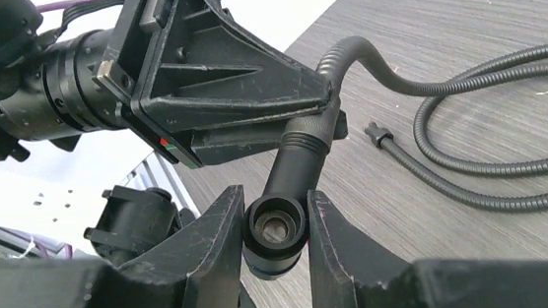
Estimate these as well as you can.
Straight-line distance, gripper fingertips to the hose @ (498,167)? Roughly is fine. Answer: It measures 0.29 m.
